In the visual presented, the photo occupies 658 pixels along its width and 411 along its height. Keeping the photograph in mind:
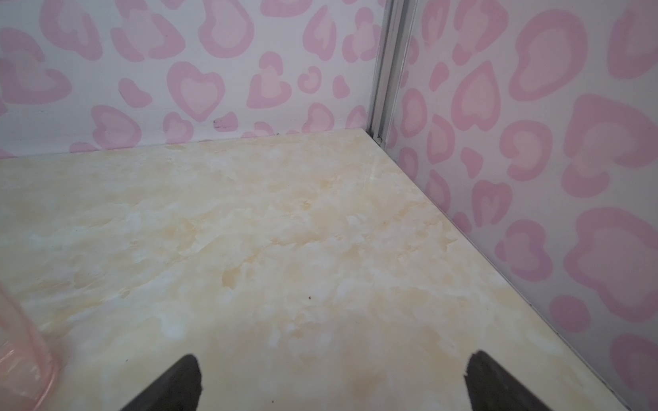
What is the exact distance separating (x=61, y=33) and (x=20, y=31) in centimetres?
3.6

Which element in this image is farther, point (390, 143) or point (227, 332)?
point (390, 143)

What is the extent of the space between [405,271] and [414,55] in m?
0.328

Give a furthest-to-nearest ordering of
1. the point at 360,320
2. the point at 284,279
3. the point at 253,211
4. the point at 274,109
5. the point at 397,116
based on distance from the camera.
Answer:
1. the point at 397,116
2. the point at 274,109
3. the point at 253,211
4. the point at 284,279
5. the point at 360,320

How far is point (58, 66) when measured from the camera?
1.077ft

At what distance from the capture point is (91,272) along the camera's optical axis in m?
0.220

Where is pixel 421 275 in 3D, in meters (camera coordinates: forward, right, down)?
(0.243, 0.086, 0.061)

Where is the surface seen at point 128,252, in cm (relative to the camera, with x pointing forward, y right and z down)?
(23.8, -17.8, 4.0)

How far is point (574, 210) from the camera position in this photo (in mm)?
246

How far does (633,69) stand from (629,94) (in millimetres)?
17

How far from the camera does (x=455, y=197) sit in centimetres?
37.8

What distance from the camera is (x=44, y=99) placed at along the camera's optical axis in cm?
34.0

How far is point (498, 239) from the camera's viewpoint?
323 millimetres

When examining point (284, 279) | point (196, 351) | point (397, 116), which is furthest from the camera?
point (397, 116)

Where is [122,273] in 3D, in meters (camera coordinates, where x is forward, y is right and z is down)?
(0.221, -0.172, 0.053)

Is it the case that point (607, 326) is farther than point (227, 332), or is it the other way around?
point (607, 326)

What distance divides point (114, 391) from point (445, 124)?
425 mm

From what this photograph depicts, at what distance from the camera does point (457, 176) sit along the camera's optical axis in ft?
1.215

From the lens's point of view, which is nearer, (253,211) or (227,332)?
(227,332)

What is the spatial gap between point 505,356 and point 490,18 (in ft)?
1.052

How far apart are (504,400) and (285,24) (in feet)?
1.434

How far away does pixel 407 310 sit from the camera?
8.48 inches

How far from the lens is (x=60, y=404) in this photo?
0.501 feet
